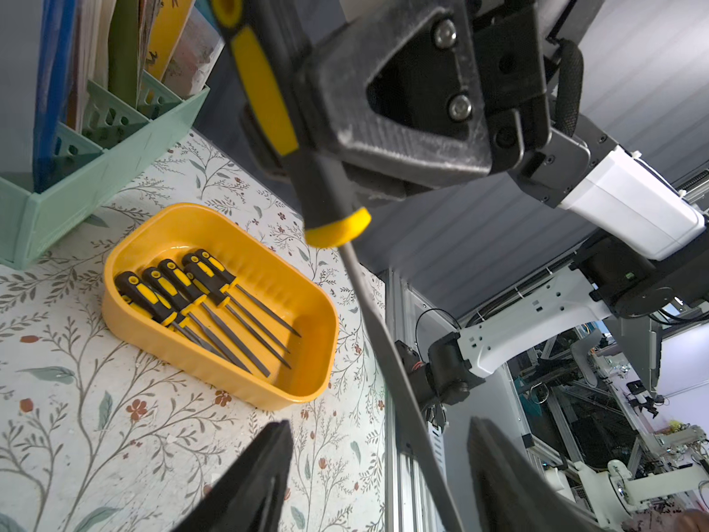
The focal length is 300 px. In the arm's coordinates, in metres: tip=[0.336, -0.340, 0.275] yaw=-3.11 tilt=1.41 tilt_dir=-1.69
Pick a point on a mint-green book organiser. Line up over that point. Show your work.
Mint-green book organiser: at (23, 213)
Spot straight below the gripper: below the image
Offset right in the image ≈ -0.188 m
Offset up in the image ≈ 0.155 m
Image right, in the arm's axes = (cos(yaw), sin(yaw)) = (cos(-3.11), sin(-3.11)) = (-1.000, -0.032)
Image up, in the arm's axes = (-sin(yaw), cos(yaw)) = (0.032, -1.000)
Move = offset right × image right + offset up × image up = -0.188 × (-1.000, -0.032) + 0.155 × (0.032, -1.000) = (0.193, -0.149) m
Target = tip + move = (0.336, -0.340) + (0.193, -0.149) = (0.529, -0.489) m
Length of the move = √(0.193² + (-0.149)²) = 0.244 m
Lined up already (within 0.02 m)? 0.244 ≥ 0.02, so no
